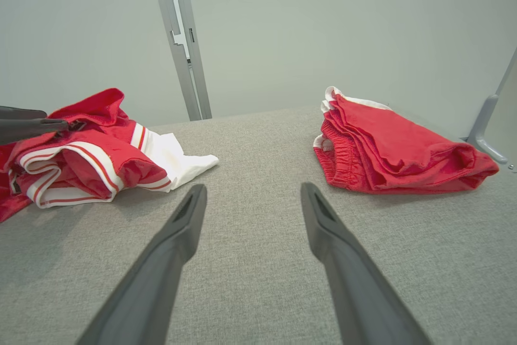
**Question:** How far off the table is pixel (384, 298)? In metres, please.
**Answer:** Its height is 0.133 meters.

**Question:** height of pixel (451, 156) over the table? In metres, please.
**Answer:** It's 0.039 meters up.

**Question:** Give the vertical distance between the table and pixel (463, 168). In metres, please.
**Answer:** Its height is 0.033 meters.

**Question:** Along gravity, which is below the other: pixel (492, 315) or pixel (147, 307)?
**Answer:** Pixel (492, 315) is lower.

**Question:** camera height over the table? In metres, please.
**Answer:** It's 0.198 meters up.

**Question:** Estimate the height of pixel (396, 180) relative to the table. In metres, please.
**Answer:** It's 0.036 meters up.

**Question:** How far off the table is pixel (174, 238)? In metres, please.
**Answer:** It's 0.132 meters up.

